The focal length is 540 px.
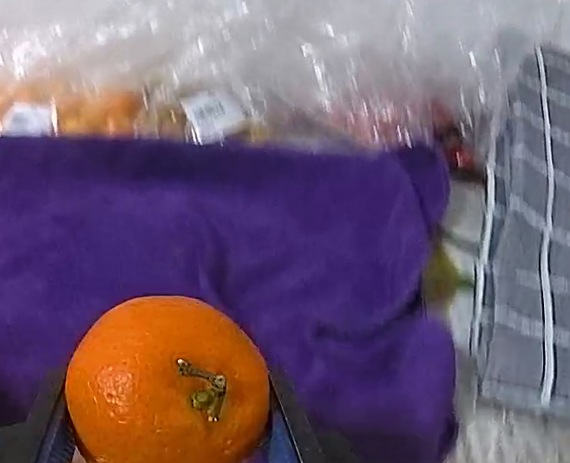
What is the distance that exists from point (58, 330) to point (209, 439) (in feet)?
0.598

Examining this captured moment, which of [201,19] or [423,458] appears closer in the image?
[423,458]

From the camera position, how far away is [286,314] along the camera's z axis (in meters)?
0.266

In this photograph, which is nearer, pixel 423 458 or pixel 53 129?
pixel 423 458

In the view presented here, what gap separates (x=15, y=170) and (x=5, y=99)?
0.107 metres

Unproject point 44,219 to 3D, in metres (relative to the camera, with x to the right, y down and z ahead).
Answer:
(-0.156, -0.008, 0.324)

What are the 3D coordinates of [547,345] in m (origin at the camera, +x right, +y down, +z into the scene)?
(0.129, 0.052, 0.233)

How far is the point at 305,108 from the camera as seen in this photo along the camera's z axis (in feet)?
1.278

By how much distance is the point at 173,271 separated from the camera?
0.947 feet

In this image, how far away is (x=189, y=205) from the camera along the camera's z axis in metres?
0.339

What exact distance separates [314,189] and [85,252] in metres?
0.147

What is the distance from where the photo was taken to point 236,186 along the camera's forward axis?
13.75 inches

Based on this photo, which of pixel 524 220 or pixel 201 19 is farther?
pixel 201 19

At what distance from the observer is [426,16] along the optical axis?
1.078 feet

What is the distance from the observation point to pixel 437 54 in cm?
34.0

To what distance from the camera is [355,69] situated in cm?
38.8

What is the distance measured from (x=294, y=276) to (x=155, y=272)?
7.7cm
